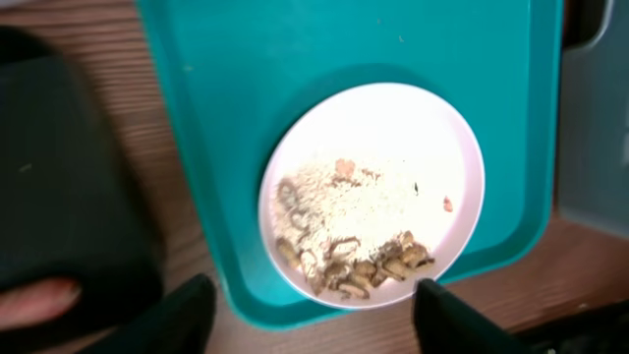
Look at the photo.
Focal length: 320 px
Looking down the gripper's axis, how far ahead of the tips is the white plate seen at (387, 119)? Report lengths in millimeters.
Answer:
Looks like 169 millimeters.
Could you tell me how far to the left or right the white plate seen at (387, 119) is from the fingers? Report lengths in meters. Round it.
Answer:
Something like 0.06 meters right.
